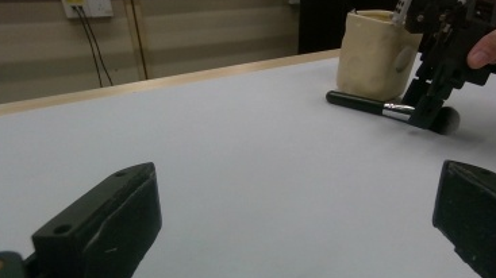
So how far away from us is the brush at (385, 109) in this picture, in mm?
Approximately 375 millimetres
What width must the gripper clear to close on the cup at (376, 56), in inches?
Approximately 3.8 inches
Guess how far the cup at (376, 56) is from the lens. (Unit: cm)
Approximately 37.0 centimetres
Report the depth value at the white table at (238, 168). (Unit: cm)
Approximately 27.8 centimetres
